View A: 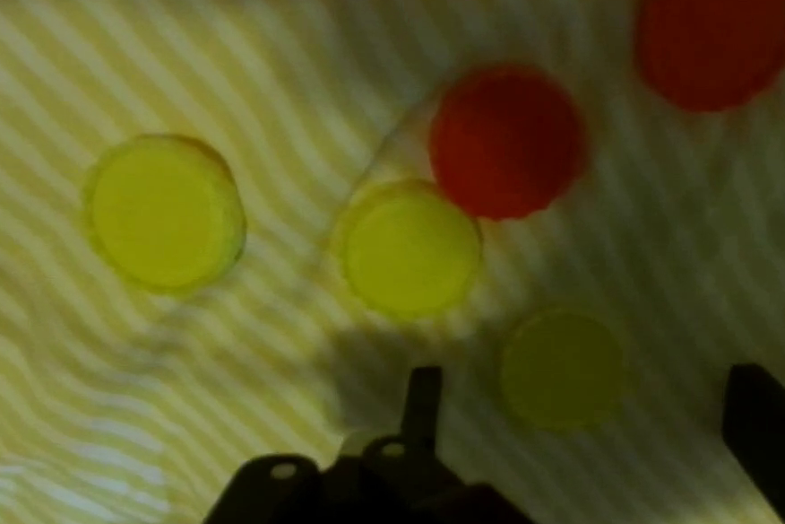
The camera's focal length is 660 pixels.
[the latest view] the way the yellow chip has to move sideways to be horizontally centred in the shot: left.
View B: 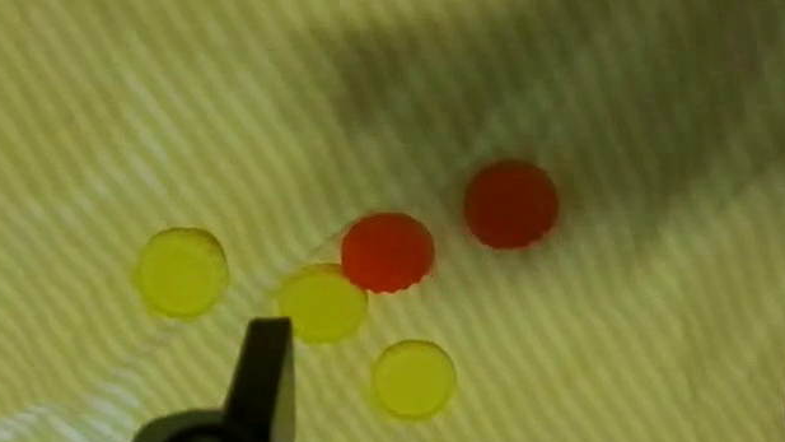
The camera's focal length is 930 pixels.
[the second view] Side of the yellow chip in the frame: left.
